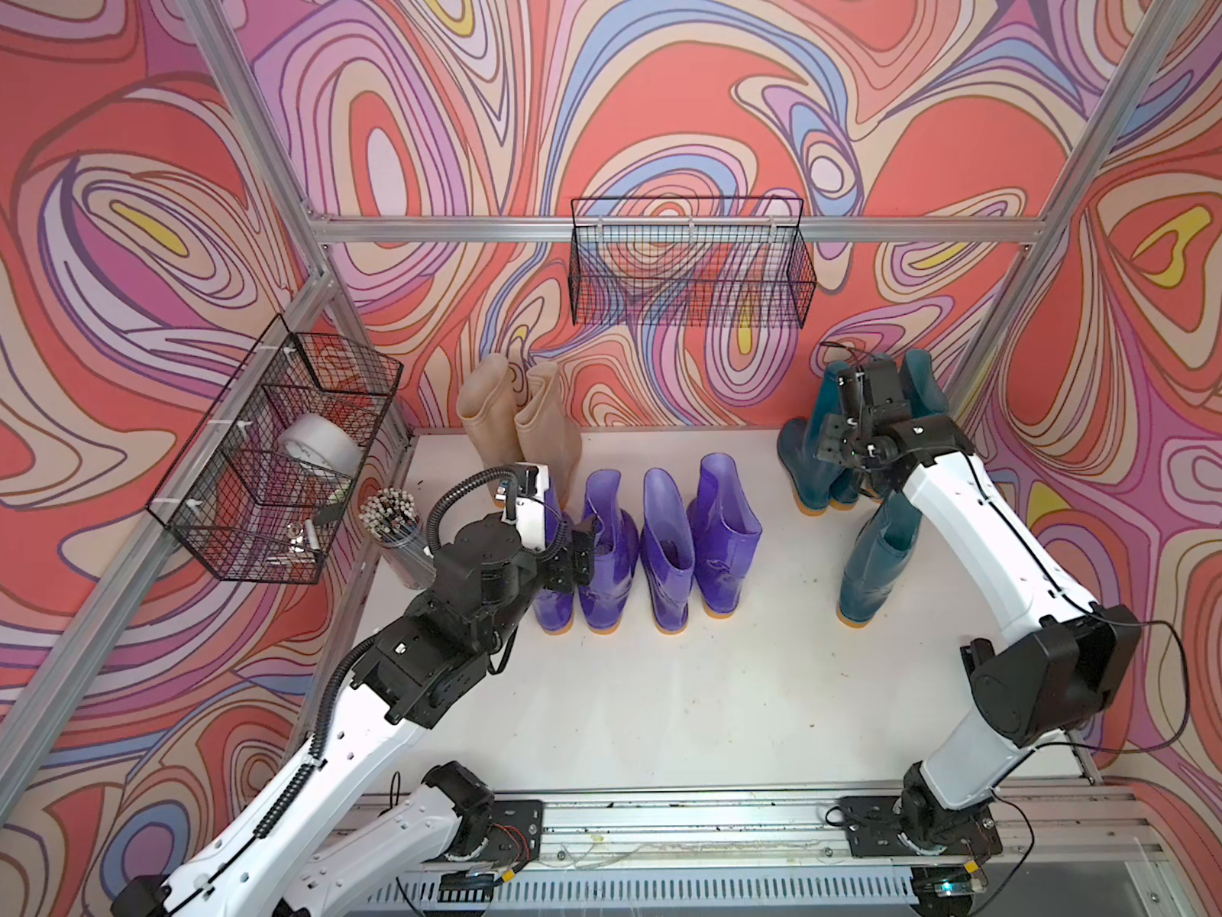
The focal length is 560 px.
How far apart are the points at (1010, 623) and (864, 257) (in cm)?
72.1
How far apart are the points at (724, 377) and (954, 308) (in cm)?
44.5
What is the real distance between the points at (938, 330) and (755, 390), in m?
0.364
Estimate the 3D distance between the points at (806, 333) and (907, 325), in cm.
19.3
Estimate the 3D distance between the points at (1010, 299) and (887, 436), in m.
0.640
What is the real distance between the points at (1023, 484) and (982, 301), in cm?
34.2
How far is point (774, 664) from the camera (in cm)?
90.2
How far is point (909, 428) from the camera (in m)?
0.572
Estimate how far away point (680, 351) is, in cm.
112.9
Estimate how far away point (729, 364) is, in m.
1.148
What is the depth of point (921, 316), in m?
1.056
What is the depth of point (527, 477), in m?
0.548
